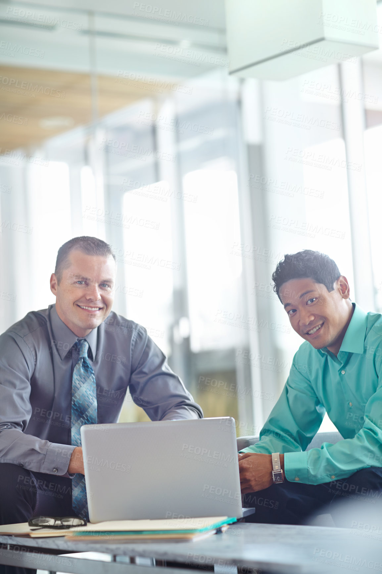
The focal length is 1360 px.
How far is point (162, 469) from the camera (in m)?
2.880
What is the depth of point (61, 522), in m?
2.936
